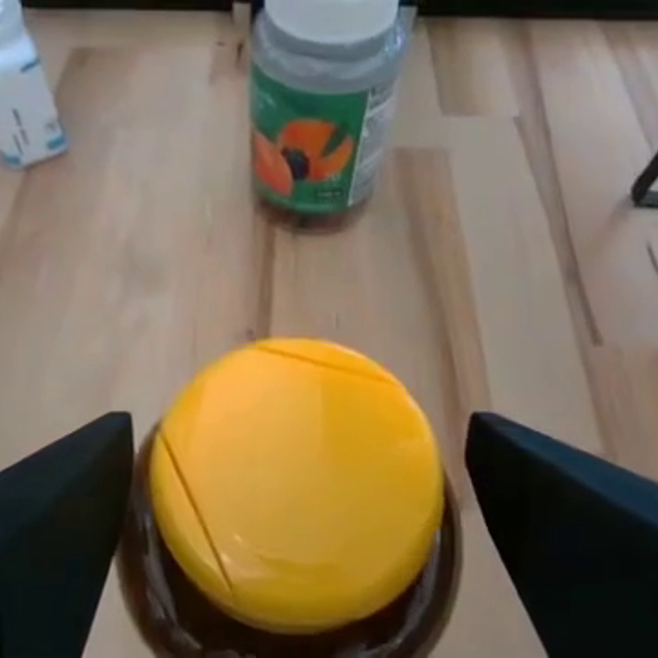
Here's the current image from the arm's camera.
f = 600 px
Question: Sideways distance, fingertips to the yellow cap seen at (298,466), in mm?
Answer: Left 3 mm.

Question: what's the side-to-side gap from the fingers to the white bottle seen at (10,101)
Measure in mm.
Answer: Left 129 mm.

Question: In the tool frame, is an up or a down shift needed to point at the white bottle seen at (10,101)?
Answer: Up.

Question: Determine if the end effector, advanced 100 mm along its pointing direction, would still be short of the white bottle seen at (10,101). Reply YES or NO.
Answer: YES.

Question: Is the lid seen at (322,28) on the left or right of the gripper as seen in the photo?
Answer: Right.

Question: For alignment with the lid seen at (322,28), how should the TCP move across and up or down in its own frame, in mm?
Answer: Right 15 mm; up 83 mm.

